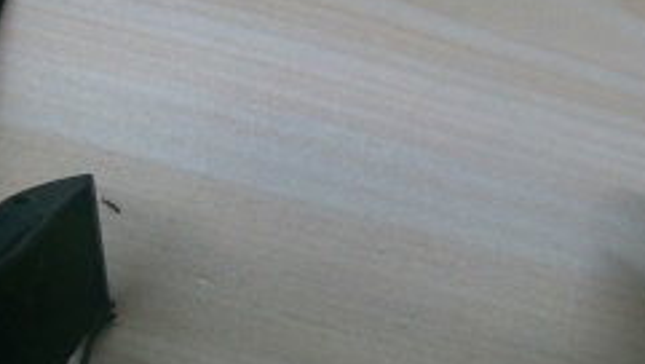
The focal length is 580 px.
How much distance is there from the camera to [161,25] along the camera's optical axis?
0.129m

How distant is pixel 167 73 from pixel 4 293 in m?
0.072

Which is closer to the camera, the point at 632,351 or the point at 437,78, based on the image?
the point at 632,351

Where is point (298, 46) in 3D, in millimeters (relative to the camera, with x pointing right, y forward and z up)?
(-5, 126, 30)

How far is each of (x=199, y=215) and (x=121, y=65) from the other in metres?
0.040

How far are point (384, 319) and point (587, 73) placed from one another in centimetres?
6.8

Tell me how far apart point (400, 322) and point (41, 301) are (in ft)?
0.190

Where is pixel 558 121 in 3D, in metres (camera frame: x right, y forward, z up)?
(0.048, 0.117, 0.012)

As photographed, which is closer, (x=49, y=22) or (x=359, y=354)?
(x=359, y=354)

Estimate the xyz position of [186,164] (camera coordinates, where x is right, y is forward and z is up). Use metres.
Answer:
(-0.027, 0.115, 0.004)

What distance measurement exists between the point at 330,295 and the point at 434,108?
0.044 meters

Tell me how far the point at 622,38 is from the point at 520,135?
0.035 meters

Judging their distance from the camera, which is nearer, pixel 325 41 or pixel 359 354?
pixel 359 354

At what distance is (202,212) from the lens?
111 millimetres

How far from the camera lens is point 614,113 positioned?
0.384 feet

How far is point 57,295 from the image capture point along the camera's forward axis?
0.234 feet

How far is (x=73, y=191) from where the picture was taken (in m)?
0.074

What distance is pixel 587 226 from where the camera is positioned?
108 mm

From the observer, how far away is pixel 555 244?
0.349ft

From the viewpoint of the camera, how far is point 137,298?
10.5 centimetres

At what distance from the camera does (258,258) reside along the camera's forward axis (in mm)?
107
